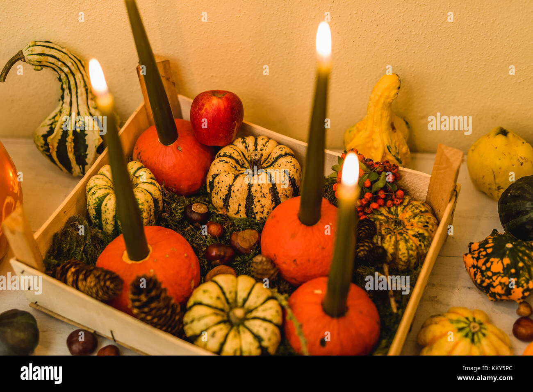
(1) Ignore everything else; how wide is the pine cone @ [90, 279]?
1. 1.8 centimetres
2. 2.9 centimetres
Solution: 2
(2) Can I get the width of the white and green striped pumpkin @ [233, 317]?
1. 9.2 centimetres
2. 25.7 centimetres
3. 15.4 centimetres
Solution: 1
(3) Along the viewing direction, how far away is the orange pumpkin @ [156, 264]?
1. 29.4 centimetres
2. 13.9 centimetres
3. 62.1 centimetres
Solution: 3
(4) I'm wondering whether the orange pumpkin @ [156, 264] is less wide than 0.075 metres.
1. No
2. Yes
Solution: 1
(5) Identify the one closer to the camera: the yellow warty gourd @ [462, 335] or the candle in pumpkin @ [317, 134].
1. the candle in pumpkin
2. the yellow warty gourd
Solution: 1
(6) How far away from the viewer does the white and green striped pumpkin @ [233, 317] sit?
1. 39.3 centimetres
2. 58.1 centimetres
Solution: 2
